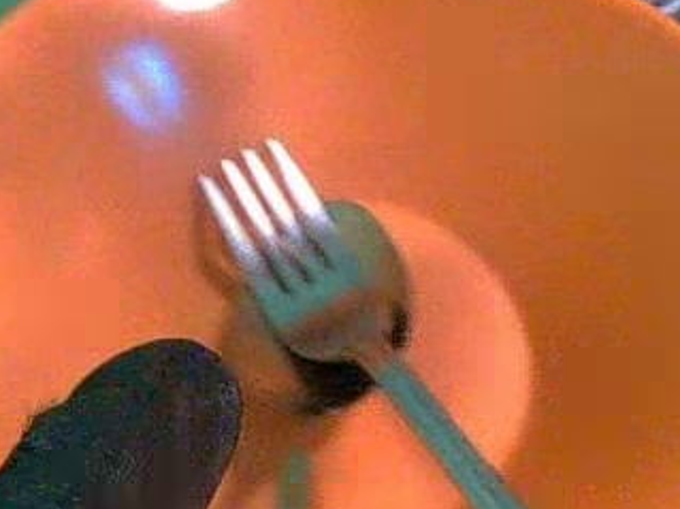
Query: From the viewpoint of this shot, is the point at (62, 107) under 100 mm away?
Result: no
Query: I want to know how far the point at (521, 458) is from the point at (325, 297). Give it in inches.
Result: 2.5 in
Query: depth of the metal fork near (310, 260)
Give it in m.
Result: 0.227 m
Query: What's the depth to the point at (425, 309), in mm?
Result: 225 mm
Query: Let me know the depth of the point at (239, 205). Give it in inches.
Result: 9.1 in
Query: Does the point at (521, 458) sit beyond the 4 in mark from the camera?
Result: yes
